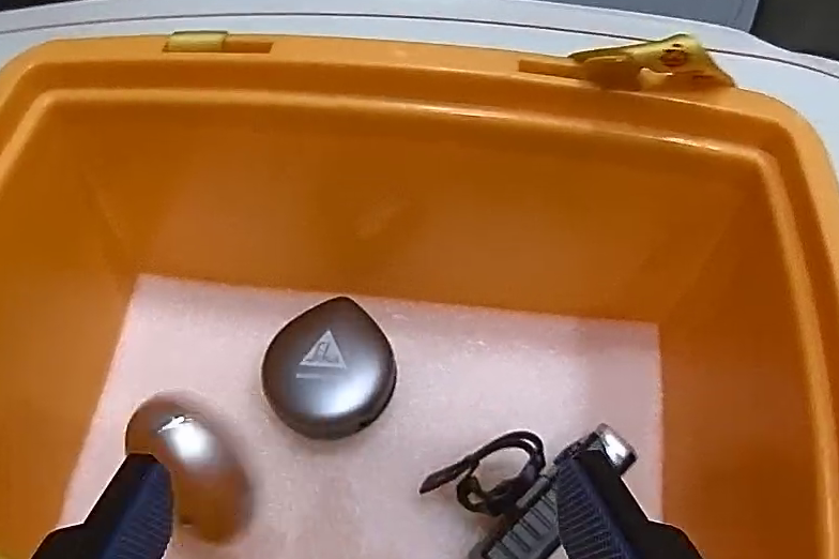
The camera's distance to the orange bin at pixel [825, 241] comes out to 159 millimetres.
The vector from the orange bin at pixel [825, 241] to the grey teardrop case at pixel [328, 369] has a length of 187 millimetres.
Along the camera's viewing axis, the grey teardrop case at pixel [328, 369] is 262 millimetres out.
The range from the camera to the silver egg-shaped case at pixel [193, 479] is 200 millimetres.
The span of the grey teardrop case at pixel [328, 369] from edge to edge is 55 millimetres.
